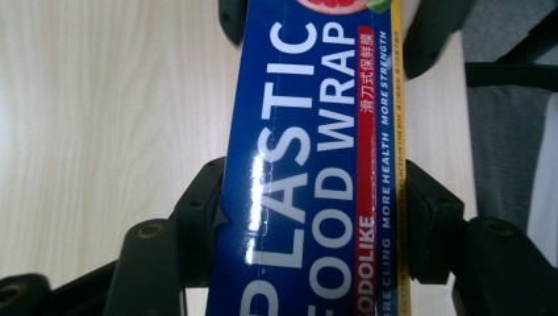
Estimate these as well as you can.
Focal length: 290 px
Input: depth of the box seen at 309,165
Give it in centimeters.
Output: 7.8 cm.
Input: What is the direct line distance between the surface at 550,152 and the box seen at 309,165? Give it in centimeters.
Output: 38.4 cm.
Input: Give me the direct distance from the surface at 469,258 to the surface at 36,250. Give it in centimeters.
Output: 26.0 cm.
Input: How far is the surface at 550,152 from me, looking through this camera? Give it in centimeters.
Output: 32.0 cm.
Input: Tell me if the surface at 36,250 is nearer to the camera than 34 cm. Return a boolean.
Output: True
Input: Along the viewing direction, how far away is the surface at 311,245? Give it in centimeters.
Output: 7.4 cm.
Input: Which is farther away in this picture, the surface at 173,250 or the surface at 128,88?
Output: The surface at 128,88.
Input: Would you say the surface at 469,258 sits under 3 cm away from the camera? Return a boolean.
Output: False
